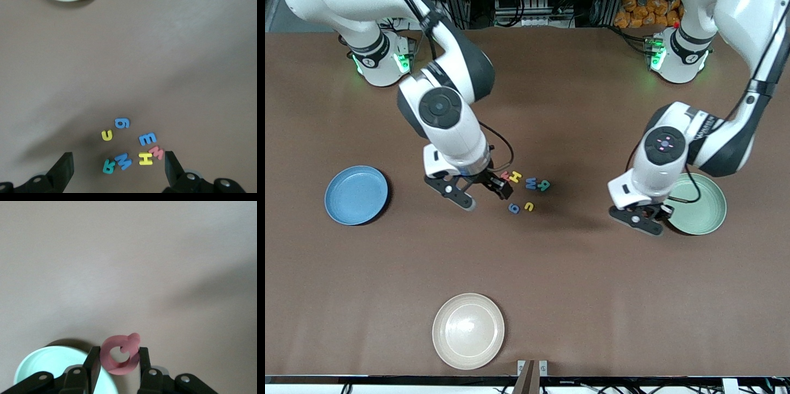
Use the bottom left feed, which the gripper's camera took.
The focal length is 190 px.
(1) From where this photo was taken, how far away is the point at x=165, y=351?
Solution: 30.6 centimeters.
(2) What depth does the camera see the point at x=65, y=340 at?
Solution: 33.8 centimeters.
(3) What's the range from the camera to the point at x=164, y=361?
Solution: 30.9 centimeters.
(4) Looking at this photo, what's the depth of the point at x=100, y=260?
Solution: 29.8 centimeters.
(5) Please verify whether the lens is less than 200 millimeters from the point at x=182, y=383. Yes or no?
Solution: Yes.
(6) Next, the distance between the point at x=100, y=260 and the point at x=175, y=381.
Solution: 23.0 centimeters.
